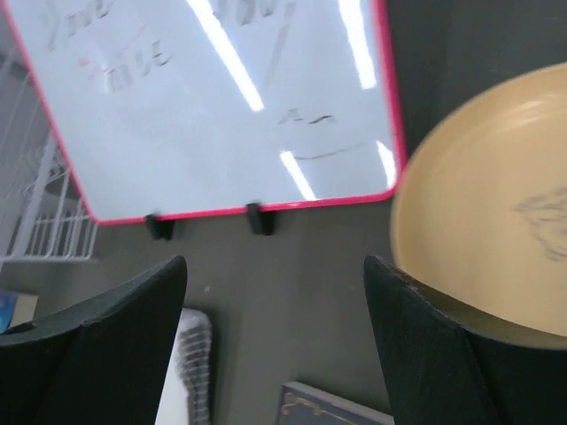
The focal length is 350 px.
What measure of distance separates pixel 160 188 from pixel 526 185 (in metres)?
0.33

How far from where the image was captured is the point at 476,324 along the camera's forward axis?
77 mm

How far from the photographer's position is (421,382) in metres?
0.09

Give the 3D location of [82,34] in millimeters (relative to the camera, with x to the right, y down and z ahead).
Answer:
(-208, -188, 356)

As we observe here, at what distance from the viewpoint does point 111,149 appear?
0.40 meters

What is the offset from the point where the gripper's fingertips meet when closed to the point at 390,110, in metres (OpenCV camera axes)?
(0.079, -0.095, 0.096)

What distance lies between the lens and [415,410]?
94mm

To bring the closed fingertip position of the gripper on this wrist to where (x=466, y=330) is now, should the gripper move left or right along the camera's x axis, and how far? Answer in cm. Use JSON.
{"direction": "right", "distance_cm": 4.2}

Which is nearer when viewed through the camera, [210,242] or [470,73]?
[470,73]

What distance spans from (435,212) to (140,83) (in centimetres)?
29.7

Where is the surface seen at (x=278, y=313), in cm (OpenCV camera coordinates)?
(-0.4, 9.0, 31.9)

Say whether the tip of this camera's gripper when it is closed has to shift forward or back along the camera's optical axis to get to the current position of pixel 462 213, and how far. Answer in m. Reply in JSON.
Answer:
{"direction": "forward", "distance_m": 0.090}

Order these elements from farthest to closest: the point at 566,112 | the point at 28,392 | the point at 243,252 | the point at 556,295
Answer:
the point at 243,252 > the point at 566,112 > the point at 556,295 > the point at 28,392

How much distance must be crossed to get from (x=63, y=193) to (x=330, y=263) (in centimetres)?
54.7

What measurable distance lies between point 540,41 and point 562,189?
0.416ft

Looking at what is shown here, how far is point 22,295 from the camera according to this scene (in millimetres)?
575

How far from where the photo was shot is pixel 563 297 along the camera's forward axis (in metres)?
0.20

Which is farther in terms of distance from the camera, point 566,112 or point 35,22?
point 35,22

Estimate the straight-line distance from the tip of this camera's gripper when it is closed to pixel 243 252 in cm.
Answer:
21.6

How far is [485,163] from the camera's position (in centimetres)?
24.1

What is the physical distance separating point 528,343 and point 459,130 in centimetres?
21.9

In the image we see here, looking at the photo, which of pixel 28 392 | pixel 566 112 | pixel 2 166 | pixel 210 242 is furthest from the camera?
pixel 2 166

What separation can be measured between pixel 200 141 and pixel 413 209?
20.3 centimetres

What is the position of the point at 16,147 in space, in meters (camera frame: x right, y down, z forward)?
(-0.603, -0.154, 0.774)

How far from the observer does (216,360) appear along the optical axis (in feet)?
1.12

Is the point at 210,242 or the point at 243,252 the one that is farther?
the point at 210,242

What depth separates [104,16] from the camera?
333 mm
